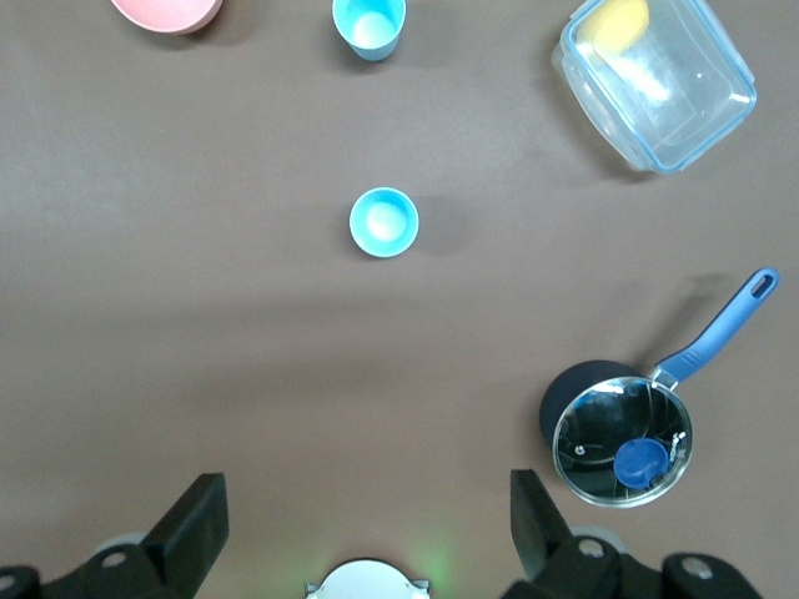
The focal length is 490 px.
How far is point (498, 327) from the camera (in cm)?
63.8
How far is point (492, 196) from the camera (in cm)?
60.5
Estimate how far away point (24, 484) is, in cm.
69.4
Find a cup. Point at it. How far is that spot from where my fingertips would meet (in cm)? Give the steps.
Where the fingertips would meet: pixel (370, 477), depth ≈ 16.4 cm
Cup: pixel (370, 24), depth ≈ 55.9 cm
Ahead = object depth - fingertip depth = 55.9 - 16.4 = 39.5 cm
Right of the fingertips ≈ -2.7 cm
Down from the fingertips ≈ -38.3 cm
Total distance = √(ahead² + right² + down²) = √(39.5² + (-2.7)² + (-38.3)²) = 55.1 cm
